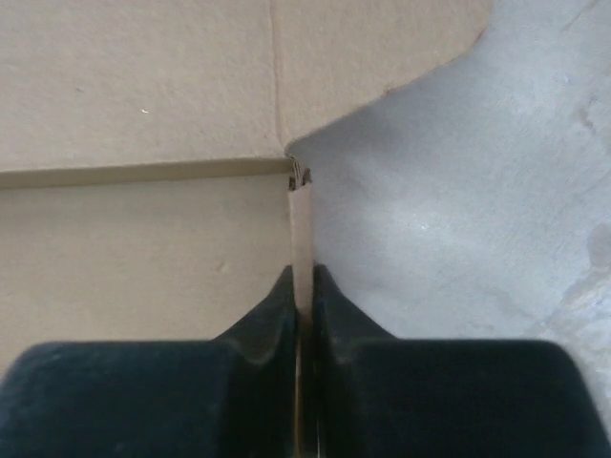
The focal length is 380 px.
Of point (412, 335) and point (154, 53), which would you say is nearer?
point (154, 53)

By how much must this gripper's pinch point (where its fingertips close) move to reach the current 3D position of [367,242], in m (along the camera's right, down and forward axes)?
(0.023, -0.012, 0.000)

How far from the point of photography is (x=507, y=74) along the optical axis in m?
0.13

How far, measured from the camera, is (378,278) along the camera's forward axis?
15.3 cm

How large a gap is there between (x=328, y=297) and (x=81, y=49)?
122 millimetres

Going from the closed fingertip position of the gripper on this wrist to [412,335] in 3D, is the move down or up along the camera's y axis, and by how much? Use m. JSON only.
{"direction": "down", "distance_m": 0.027}

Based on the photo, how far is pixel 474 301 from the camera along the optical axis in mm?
155

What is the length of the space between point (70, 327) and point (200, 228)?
7.2cm

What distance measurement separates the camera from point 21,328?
0.508ft

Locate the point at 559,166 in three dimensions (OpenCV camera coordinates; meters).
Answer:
(0.095, -0.026, 0.142)

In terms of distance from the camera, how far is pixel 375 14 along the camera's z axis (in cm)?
12.6

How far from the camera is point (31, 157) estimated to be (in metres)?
0.14

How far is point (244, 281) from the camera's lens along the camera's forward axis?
14.9 cm

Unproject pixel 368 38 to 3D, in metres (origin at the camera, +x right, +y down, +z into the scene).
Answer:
(0.020, -0.067, 0.128)

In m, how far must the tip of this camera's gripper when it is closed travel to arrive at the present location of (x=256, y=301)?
0.02

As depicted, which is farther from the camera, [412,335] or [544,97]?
[412,335]

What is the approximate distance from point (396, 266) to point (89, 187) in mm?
124

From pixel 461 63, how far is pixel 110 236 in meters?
0.15

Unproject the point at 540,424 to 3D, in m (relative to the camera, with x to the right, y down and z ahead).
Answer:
(0.018, 0.015, 0.029)

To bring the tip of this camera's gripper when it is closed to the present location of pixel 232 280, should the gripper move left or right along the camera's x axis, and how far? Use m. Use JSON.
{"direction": "left", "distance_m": 0.030}

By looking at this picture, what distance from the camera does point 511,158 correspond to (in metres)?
0.14

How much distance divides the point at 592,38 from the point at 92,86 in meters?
0.18

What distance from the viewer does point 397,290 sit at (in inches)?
6.06
